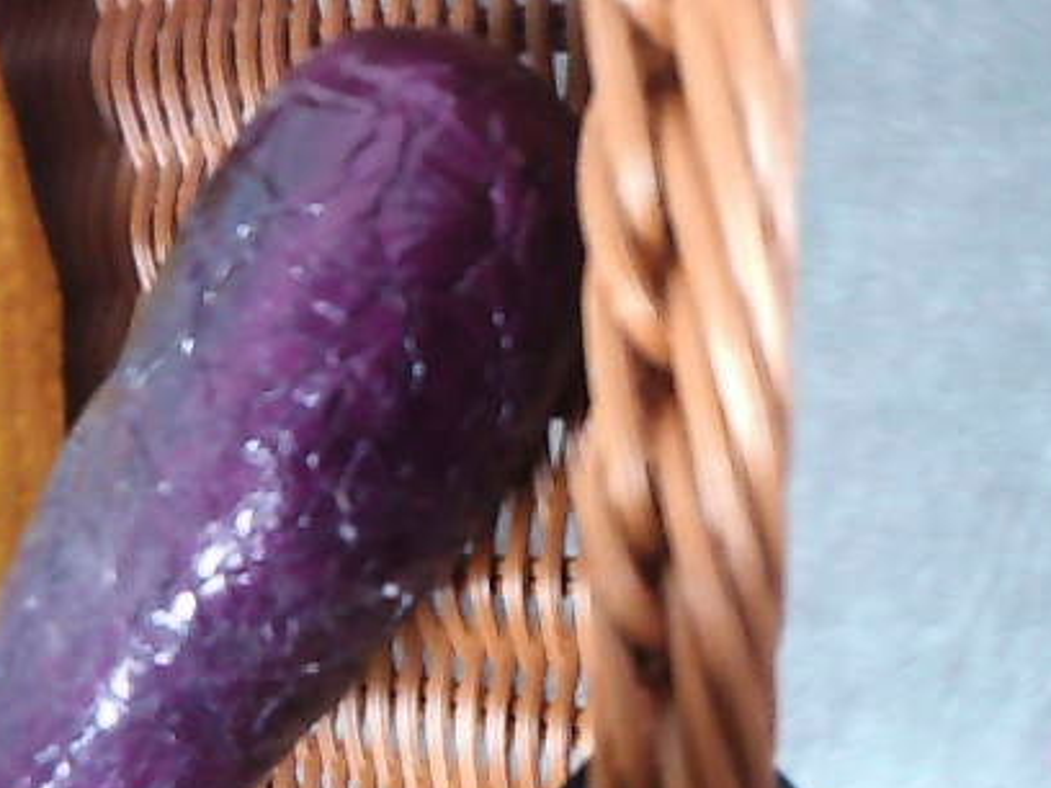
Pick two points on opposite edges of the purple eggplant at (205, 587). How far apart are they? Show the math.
Physical size ≈ 4.4 cm
Endpoints: (44, 496), (355, 673)
Size in pixels = sqrt((355 - 44)^2 + (673 - 496)^2) = 358 px
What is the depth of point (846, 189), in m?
0.263
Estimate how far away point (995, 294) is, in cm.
25.6
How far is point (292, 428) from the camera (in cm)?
12.3
